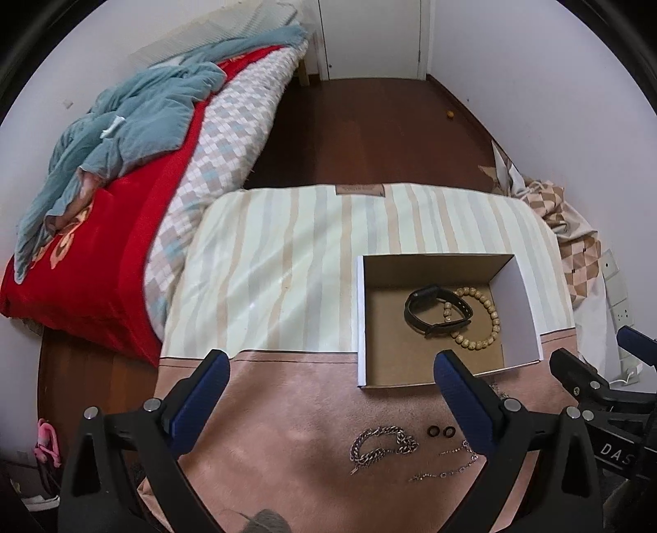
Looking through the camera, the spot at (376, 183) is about 100.2 centimeters away.
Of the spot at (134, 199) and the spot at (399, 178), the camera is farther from the spot at (399, 178).
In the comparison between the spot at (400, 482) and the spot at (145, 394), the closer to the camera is the spot at (400, 482).
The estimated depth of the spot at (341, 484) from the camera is 19.5 centimeters.
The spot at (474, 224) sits 32.3 centimeters from the camera.
